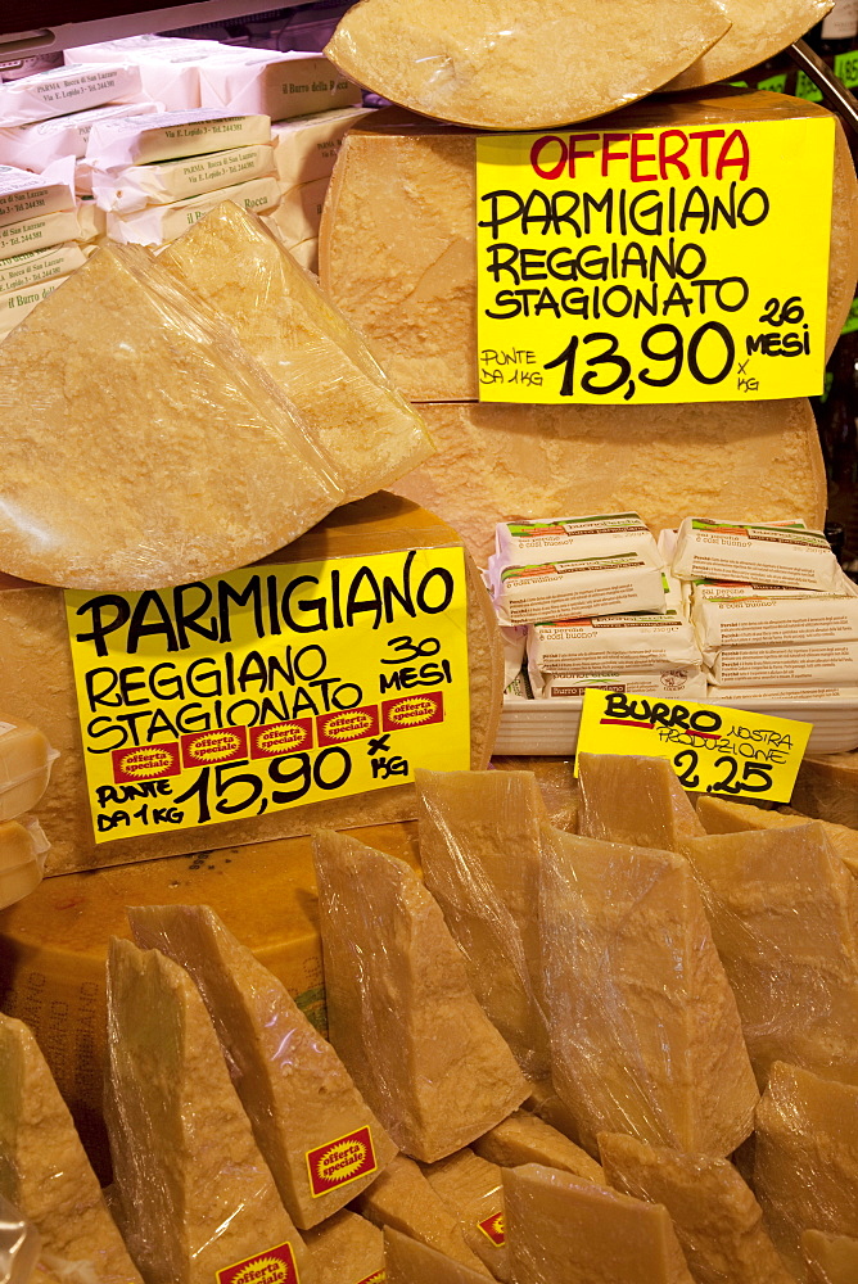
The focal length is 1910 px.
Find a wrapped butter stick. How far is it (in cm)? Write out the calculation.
Pixel: (755, 555)
Edge pixels: (677, 545), (839, 566)
Size in the image = sqrt((839 - 677)^2 + (566 - 545)^2) = 163 px
Physical size ≈ 11.0 cm
Distance = focal length * physical size / size in the image = 1910 * 11.0 / 163 = 128.9 cm
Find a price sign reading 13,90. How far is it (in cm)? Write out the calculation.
Pixel: (654, 262)
Edge pixels: (479, 283), (829, 242)
Size in the image = sqrt((829 - 479)^2 + (283 - 242)^2) = 352 px
Physical size ≈ 23.7 cm
Distance = focal length * physical size / size in the image = 1910 * 23.7 / 352 = 128.6 cm
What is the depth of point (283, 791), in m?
1.137
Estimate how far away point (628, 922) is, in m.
1.013
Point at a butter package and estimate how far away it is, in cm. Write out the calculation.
Pixel: (174, 136)
Edge pixels: (86, 145), (270, 126)
Size in the image = sqrt((270 - 86)^2 + (145 - 126)^2) = 185 px
Physical size ≈ 13.6 cm
Distance = focal length * physical size / size in the image = 1910 * 13.6 / 185 = 140.4 cm
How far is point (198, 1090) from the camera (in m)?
0.940
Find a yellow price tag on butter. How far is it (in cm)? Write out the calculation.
Pixel: (699, 741)
Edge pixels: (581, 715), (799, 764)
Size in the image = sqrt((799 - 581)^2 + (764 - 715)^2) = 223 px
Physical size ≈ 14.3 cm
Distance = focal length * physical size / size in the image = 1910 * 14.3 / 223 = 122.5 cm
